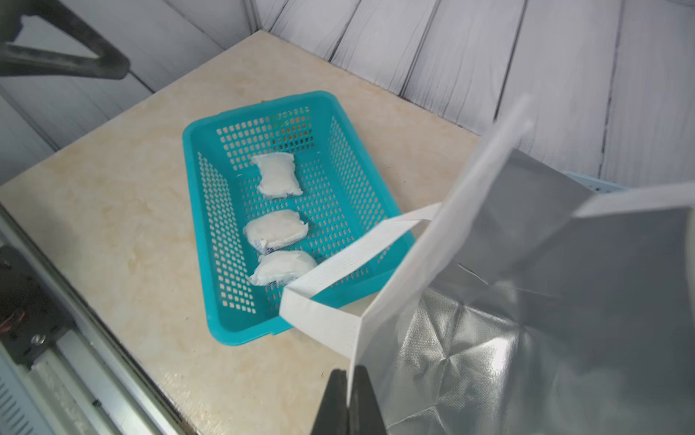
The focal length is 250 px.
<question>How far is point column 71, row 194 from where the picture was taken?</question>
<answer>approx. 45.2 centimeters</answer>
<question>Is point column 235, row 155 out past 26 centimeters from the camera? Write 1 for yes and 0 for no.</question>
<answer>1</answer>
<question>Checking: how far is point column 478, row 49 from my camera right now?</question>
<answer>approx. 49.0 centimeters</answer>
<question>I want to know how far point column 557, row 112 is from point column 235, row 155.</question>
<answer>approx. 59.1 centimeters</answer>
